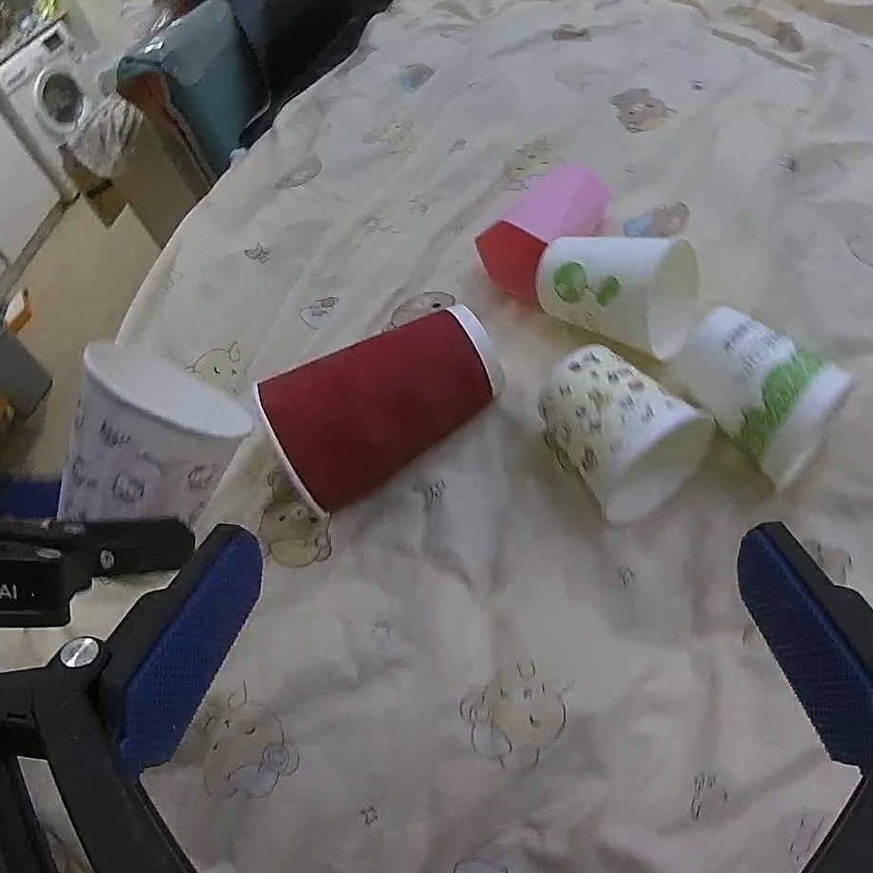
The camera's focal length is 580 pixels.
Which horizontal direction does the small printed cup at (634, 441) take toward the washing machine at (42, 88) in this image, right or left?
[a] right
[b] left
[b] left

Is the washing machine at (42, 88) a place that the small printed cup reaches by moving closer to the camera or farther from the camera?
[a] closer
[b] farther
[b] farther

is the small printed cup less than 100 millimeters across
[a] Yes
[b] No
[a] Yes

